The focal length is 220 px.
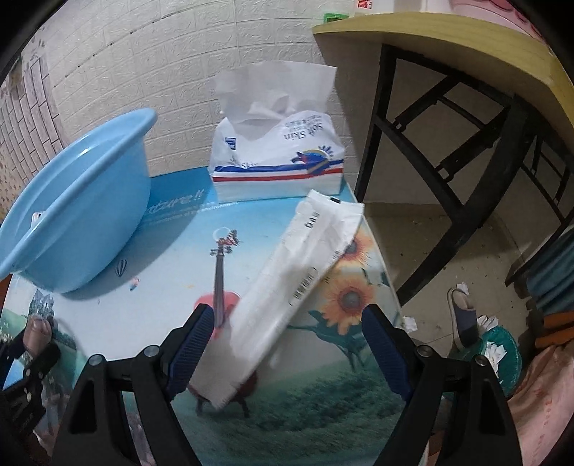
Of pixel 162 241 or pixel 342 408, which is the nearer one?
pixel 342 408

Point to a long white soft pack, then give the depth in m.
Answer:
(294,283), 0.146 m

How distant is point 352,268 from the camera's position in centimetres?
15.8

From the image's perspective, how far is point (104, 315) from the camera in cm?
12.8

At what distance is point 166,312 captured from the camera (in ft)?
0.445

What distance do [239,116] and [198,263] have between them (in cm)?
13.1

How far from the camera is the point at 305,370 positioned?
11.4 cm

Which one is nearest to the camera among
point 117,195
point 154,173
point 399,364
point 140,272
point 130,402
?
point 399,364

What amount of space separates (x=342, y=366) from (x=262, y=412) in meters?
0.055

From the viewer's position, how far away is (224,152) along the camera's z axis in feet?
0.577

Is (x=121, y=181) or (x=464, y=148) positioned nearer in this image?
(x=121, y=181)

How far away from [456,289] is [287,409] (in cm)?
91.2

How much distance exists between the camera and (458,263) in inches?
30.84

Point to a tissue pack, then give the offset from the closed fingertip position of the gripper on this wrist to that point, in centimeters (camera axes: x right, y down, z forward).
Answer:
(276,161), offset (-1.0, -10.8, 4.7)

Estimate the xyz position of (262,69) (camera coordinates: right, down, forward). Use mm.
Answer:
(-21, -148, 138)

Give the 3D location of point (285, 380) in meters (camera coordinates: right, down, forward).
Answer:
(-0.001, 0.078, 0.111)

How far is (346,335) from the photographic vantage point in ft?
0.417

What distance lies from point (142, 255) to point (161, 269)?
0.095 feet

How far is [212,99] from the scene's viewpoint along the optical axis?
49.2 cm
